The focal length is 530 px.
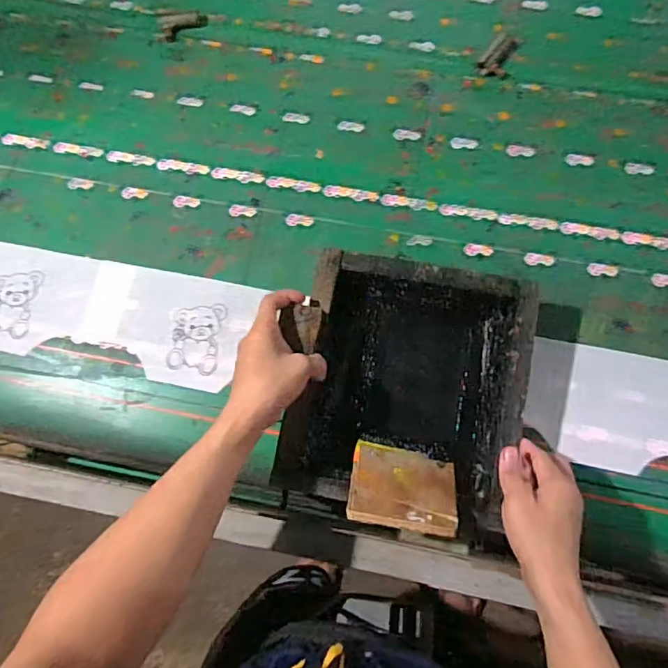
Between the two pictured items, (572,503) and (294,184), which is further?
(294,184)

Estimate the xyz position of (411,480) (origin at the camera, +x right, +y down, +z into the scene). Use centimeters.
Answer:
(7.7, 14.5, 52.4)

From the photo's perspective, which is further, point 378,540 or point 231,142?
point 231,142

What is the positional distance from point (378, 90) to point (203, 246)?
32.9 cm

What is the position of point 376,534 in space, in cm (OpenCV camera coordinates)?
(4.7, 22.3, 58.7)

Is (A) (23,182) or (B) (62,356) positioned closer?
(B) (62,356)

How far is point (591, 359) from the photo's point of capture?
619 millimetres

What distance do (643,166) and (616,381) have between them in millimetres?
288

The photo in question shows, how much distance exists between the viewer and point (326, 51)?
2.470 feet

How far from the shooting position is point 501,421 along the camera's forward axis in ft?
1.80

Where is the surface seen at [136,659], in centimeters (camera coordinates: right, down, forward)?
(-14.6, 24.0, 38.8)

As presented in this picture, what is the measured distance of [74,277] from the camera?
26.56 inches

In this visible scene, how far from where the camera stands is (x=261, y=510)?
563 mm

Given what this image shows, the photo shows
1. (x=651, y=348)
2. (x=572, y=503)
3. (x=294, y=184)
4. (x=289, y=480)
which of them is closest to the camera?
(x=572, y=503)

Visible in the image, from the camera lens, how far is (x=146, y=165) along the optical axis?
0.72m

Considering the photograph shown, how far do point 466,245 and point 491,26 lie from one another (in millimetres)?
337

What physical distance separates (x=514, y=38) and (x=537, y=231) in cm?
28.7

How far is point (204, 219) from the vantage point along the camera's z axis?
690 millimetres

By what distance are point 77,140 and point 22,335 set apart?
28.0 cm

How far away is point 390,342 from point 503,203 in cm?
24.9

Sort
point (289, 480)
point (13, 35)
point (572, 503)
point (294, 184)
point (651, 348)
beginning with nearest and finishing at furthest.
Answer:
point (572, 503) → point (289, 480) → point (651, 348) → point (294, 184) → point (13, 35)

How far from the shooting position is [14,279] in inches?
26.29

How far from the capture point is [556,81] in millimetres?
720
